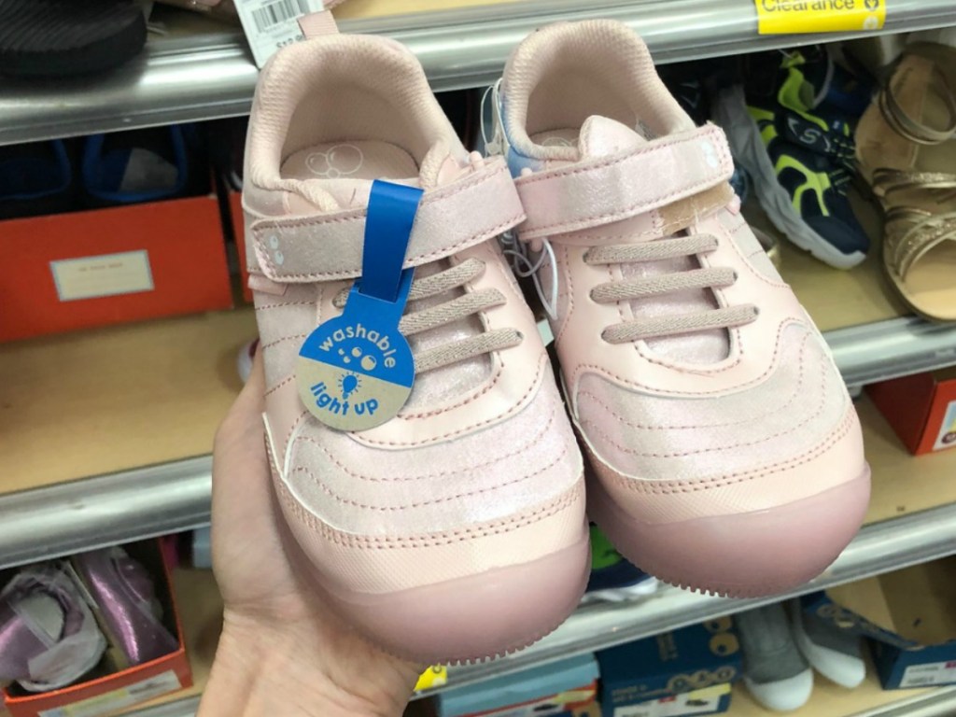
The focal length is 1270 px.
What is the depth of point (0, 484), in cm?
51.8
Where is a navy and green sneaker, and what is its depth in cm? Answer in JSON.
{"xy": [798, 149], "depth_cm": 64.3}
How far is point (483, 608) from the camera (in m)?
0.380
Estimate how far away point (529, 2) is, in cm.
51.0
